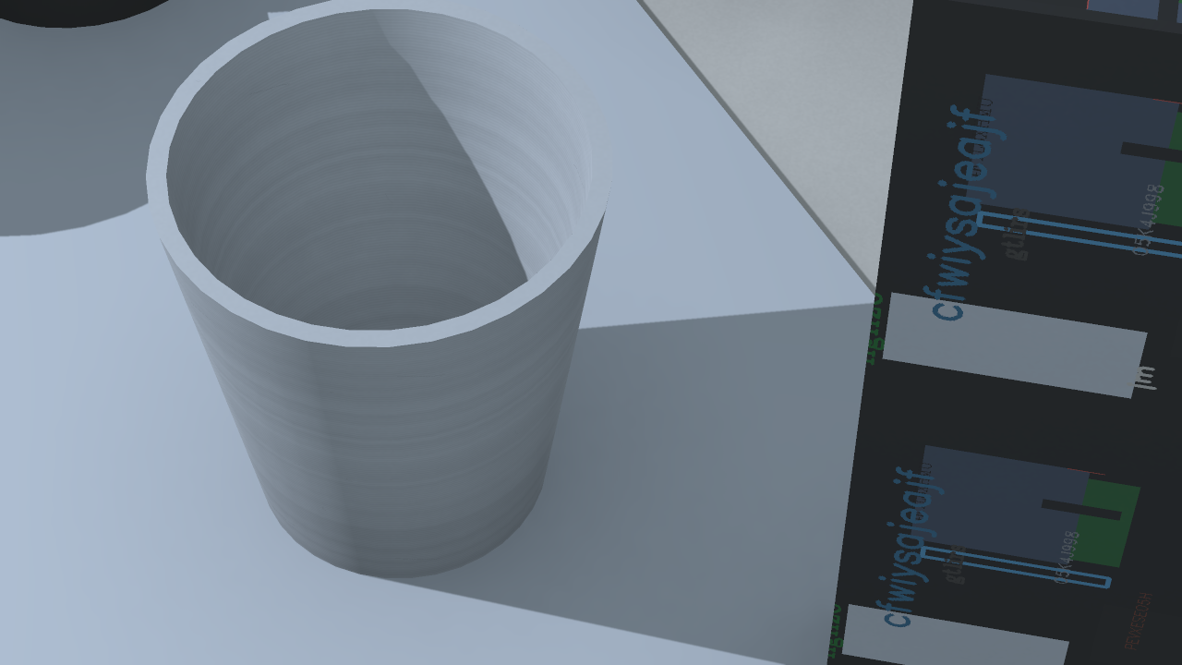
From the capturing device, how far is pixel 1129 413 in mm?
363

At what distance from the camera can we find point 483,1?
557 mm

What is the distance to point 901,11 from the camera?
0.56 metres

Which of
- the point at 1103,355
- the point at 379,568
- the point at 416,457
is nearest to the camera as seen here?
the point at 1103,355

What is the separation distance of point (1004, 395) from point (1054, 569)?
1.50 inches

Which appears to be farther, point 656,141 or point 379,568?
point 656,141

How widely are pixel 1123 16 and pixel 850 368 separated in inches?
7.77

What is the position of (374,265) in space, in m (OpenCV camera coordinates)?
(-0.036, -0.011, 0.488)

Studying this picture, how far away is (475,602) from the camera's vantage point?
1.555 feet

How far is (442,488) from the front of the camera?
45.1 centimetres

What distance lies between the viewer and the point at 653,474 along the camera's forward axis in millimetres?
490

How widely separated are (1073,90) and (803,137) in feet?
0.72

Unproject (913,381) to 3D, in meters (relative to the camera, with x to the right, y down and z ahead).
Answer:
(0.041, 0.006, 0.366)

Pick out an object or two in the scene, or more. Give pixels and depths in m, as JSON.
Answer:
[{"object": "cup", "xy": [387, 230], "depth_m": 0.483}]

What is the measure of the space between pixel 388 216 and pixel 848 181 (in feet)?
0.32

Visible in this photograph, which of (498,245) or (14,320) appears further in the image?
(14,320)

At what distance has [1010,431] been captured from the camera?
0.37 meters

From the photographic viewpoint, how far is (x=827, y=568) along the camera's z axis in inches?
18.83
